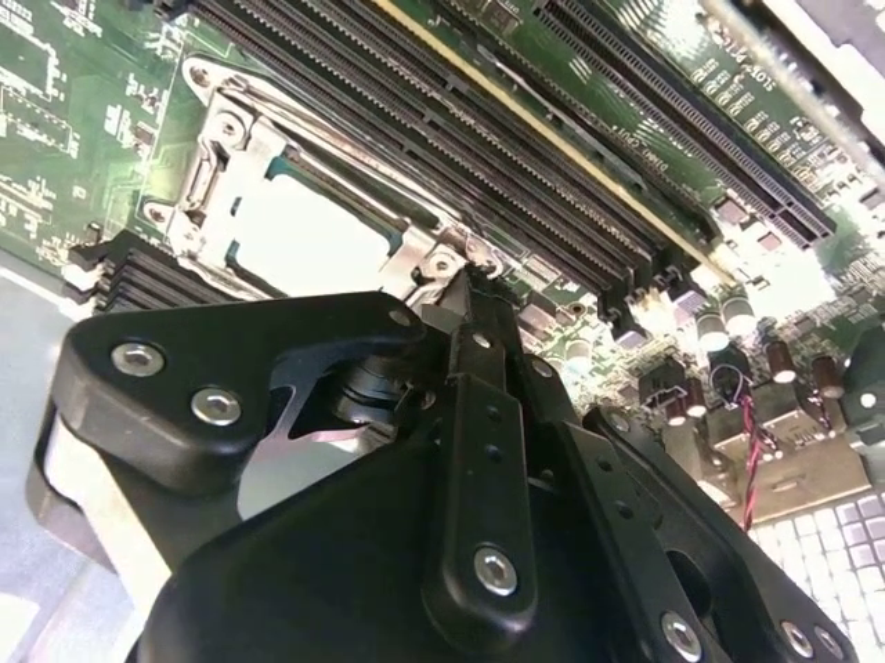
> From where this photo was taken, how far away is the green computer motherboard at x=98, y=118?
About 15.7cm.
